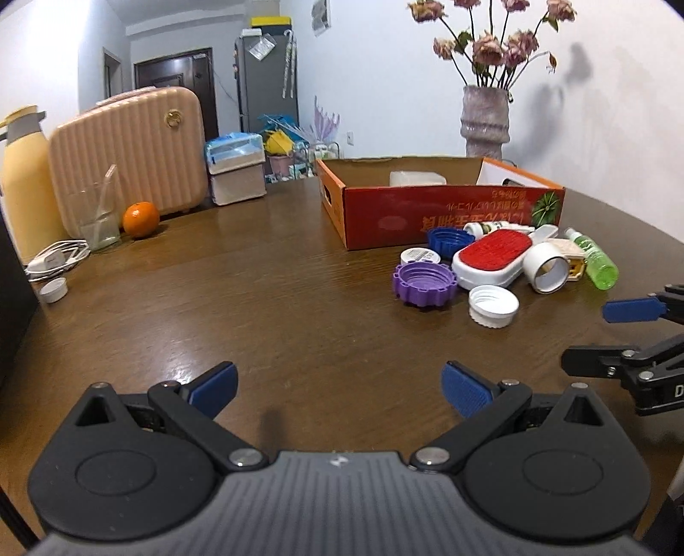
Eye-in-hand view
Q1. What distance is there between the pink case located at (x=128, y=146) and the bench located at (x=257, y=308) (centimeters)? Just the number.
A1. 41.7

Q2. Of the pink case located at (x=128, y=146) and the bench located at (x=257, y=308), is the latter farther from the camera? (Y/N)
A2. N.

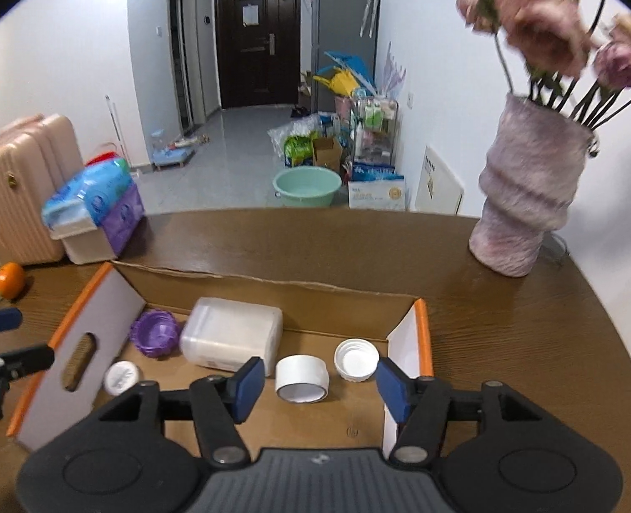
Q3. What distance is there between the spot at pixel (x=204, y=98) and the round brown wooden table located at (x=529, y=323) (centimeters)? Just the number.
A3. 435.8

Q4. Of the mint-green plastic basin located at (x=306, y=185) and the round brown wooden table located at (x=529, y=323), is the latter farther from the camera? (Y/N)
A4. N.

